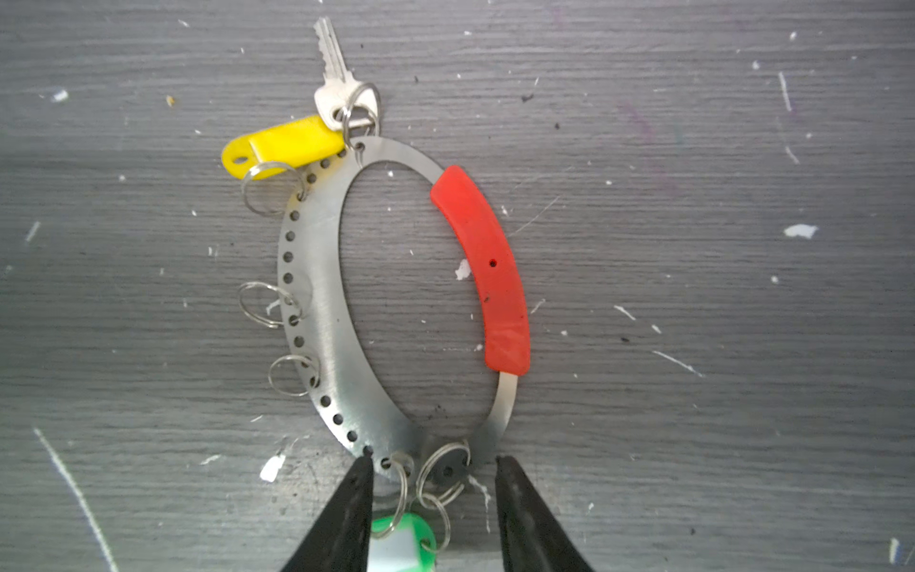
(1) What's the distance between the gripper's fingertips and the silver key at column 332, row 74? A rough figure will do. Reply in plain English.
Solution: roughly 0.15 metres
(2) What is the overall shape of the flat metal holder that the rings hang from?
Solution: An oval loop
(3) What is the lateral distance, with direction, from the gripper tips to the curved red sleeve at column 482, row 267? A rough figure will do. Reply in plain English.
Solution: I'd say 0.02 metres right.
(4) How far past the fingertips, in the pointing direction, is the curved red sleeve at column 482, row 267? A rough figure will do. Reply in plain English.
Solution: 0.05 metres forward.
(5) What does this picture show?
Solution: A metal key holder with a red grip, several rings, a key and a yellow tag lies on a scuffed dark grey surface, with black gripper fingers and a green and white tag at the bottom edge.
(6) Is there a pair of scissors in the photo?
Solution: No, there isn't
